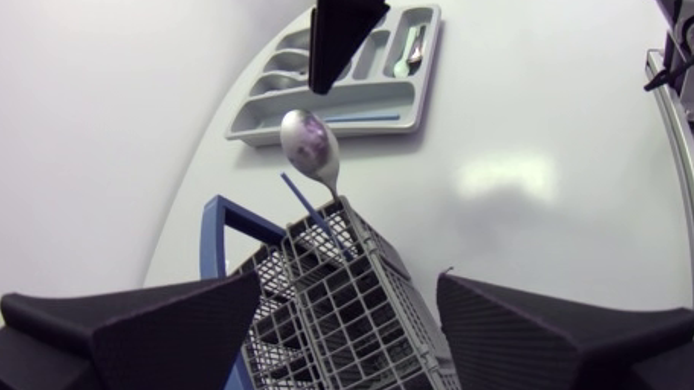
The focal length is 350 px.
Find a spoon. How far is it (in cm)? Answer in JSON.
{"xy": [308, 140], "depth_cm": 27.2}
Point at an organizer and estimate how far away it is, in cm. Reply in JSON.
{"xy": [369, 95], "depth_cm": 51.0}
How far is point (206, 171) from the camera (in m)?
0.68
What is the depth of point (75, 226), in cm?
50.1
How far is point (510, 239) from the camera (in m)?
0.33
